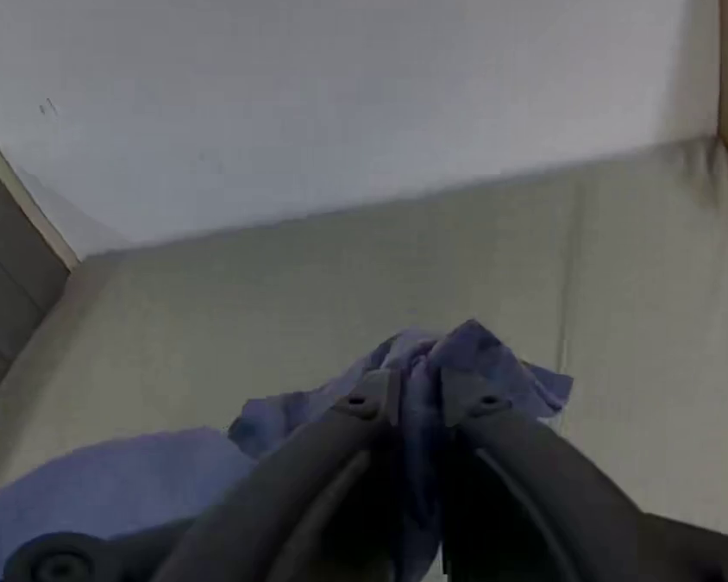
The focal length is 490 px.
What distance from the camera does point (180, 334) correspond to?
2.712ft

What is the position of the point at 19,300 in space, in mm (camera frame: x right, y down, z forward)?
(-825, 69, 1010)

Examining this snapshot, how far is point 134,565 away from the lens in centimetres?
6.1

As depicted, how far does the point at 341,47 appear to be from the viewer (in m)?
0.686

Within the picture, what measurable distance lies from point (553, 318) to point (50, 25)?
0.988m

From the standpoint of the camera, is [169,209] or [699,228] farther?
[169,209]

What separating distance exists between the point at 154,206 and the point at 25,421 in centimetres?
53.2

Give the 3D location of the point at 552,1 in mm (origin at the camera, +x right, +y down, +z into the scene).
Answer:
(269, -406, 575)

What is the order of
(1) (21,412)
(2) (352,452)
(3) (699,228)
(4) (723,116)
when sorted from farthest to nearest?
(1) (21,412)
(4) (723,116)
(3) (699,228)
(2) (352,452)

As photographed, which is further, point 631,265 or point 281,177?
point 281,177

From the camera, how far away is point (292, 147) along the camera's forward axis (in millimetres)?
839

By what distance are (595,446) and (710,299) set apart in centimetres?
24.0

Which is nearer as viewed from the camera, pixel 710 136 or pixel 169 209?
pixel 710 136

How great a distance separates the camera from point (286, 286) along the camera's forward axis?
2.678 ft

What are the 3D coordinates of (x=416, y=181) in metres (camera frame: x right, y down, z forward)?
(0.093, -0.195, 0.856)

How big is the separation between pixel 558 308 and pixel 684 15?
1.605ft

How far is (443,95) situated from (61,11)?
71.8 centimetres

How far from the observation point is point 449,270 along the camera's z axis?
71.1 cm

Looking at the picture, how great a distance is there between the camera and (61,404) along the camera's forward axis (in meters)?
0.808

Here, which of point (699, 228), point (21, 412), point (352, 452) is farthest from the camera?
point (21, 412)

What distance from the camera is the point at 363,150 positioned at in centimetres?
82.3

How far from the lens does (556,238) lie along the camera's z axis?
2.206ft

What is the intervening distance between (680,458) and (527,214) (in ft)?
1.435
